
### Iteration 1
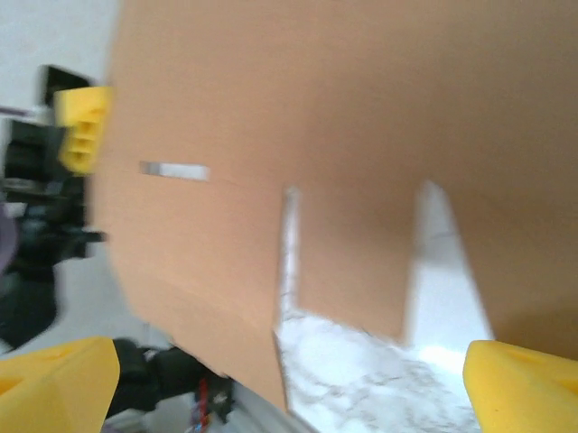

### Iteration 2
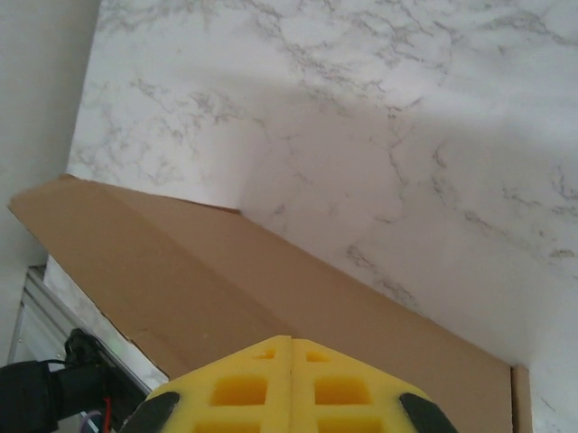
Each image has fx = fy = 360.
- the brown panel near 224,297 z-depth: 0.169 m.
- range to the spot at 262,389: 0.069 m.
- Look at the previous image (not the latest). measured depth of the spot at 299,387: 0.330 m.
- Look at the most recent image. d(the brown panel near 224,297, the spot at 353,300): 0.107 m.
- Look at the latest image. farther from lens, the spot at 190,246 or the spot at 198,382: The spot at 190,246.
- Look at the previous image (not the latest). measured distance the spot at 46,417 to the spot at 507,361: 0.096 m.
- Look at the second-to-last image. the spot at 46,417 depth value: 0.069 m.
